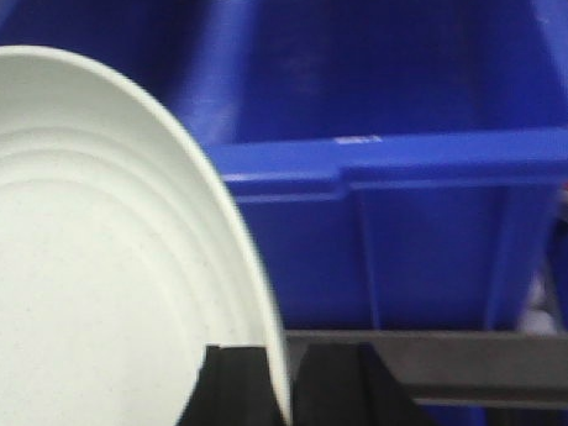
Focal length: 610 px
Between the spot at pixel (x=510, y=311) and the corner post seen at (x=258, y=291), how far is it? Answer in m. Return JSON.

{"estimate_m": null}

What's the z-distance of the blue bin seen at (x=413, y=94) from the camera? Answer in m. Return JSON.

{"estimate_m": 0.553}

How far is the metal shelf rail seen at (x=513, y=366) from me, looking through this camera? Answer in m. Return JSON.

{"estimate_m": 0.370}

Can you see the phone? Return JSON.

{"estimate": false}

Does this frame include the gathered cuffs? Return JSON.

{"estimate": false}

